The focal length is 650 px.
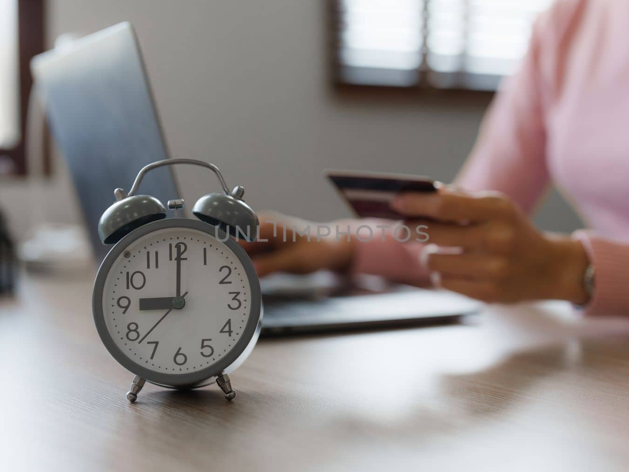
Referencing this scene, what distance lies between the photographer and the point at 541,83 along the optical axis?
132cm

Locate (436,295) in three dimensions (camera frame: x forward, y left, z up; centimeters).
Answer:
(94, -18, -9)

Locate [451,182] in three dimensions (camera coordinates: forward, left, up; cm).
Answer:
(233, -49, 19)

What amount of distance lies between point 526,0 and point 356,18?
0.77 meters

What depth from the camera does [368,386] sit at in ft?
1.61

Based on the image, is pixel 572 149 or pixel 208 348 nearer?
pixel 208 348

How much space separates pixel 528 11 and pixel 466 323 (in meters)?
2.08

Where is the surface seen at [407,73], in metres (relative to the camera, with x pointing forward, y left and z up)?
(2.28, -0.33, 0.57)

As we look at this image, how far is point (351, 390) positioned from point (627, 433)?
7.3 inches

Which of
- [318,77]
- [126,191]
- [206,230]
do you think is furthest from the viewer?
[318,77]

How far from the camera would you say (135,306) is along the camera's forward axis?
443 mm

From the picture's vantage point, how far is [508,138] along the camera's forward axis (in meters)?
1.34

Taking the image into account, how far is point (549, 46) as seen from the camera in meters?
1.28

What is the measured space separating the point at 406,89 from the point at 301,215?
24.4 inches

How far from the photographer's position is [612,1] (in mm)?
1180

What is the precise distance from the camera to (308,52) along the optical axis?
2098 mm

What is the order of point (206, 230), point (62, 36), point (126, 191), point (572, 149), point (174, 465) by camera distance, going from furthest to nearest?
point (62, 36)
point (572, 149)
point (126, 191)
point (206, 230)
point (174, 465)

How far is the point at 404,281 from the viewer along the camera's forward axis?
1.17 metres

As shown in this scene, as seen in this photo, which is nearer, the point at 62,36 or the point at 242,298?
the point at 242,298

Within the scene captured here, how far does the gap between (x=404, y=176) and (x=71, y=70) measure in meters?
0.44

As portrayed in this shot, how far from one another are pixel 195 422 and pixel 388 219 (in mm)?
416

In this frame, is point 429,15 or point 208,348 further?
point 429,15

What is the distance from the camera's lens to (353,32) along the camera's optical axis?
2.16 metres
